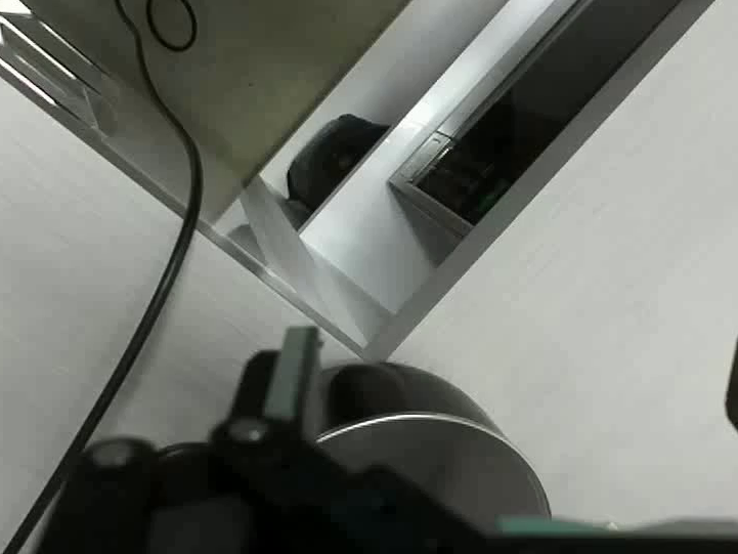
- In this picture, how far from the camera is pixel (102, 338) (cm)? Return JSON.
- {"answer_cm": 53.3}
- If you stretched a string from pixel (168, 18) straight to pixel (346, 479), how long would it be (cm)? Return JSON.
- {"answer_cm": 142.2}
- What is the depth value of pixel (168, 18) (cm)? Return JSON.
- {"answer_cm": 138.0}
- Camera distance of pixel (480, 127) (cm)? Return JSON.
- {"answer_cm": 95.6}
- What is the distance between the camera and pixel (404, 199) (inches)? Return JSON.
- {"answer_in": 40.6}
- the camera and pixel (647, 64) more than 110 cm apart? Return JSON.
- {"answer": false}
